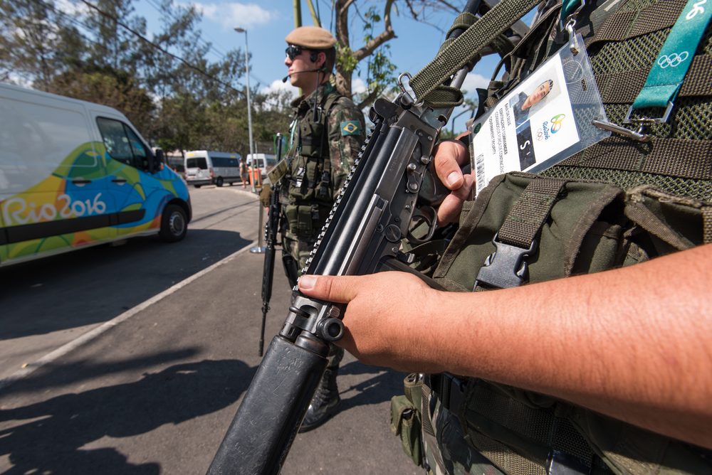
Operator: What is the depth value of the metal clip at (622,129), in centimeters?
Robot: Around 35.2 cm.
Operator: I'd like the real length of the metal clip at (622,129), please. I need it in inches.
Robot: About 2.2 in, I think.
